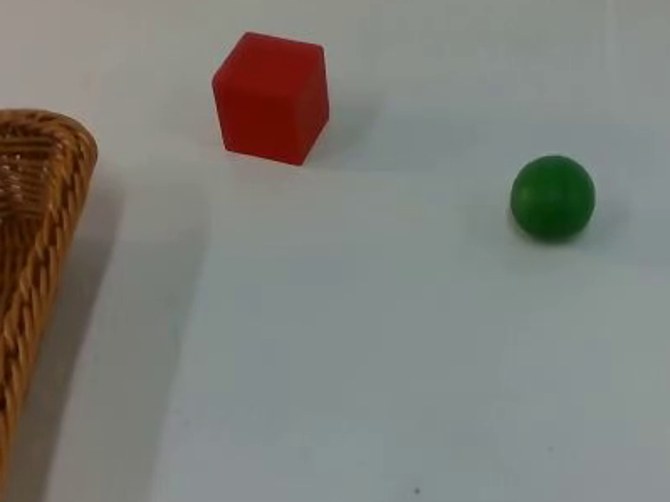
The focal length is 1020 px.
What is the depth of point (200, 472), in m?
0.449
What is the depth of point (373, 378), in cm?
48.0
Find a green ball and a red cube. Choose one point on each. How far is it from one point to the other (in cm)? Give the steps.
Green ball: at (551, 202), depth ≈ 51.4 cm
Red cube: at (271, 93), depth ≈ 54.6 cm
Gap across the image ≈ 15.7 cm
Depth gap = 54.6 − 51.4 = 3.2 cm
Distance = √(gap across the image² + depth gap²) = √(15.7² + 3.2²) = 16.0 cm
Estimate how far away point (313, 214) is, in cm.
55.6
